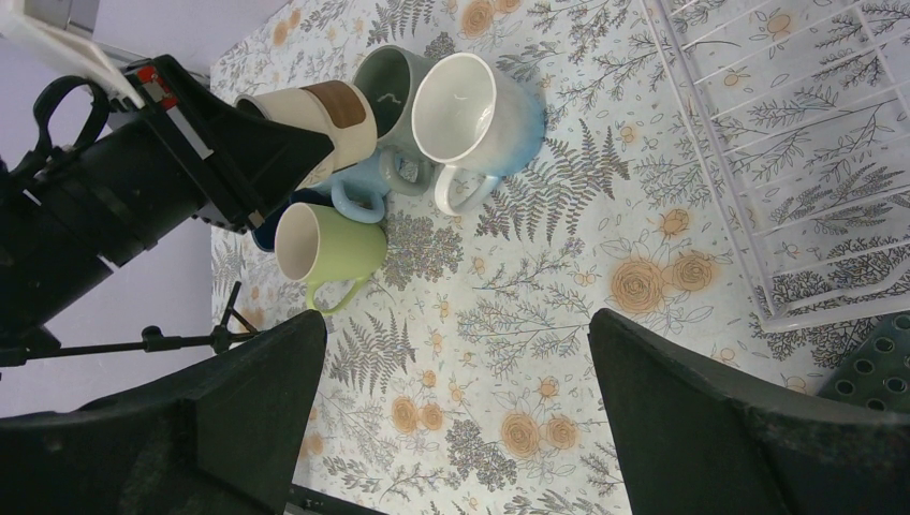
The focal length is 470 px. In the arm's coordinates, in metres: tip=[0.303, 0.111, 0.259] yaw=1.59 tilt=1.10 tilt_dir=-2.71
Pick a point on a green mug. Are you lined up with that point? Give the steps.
Green mug: pixel (329, 247)
Spot straight below the gripper: (672, 307)
Offset right in the image ~ -0.293 m
Offset up in the image ~ 0.060 m
Image right, in the arm's axes = (cos(yaw), sin(yaw)) = (cos(1.59), sin(1.59)) = (-0.019, 1.000)
Image up, in the arm's axes = (-sin(yaw), cos(yaw)) = (-1.000, -0.019)
Move = offset right * image right + offset up * image up = -0.293 * (-0.019, 1.000) + 0.060 * (-1.000, -0.019) = (-0.054, -0.294) m
Goal = tip + move = (0.303, 0.111) + (-0.054, -0.294) = (0.249, -0.183) m
Length of the move = sqrt((-0.054)**2 + (-0.294)**2) = 0.299 m
Lined up (within 0.02 m)? 0.299 >= 0.02, so no
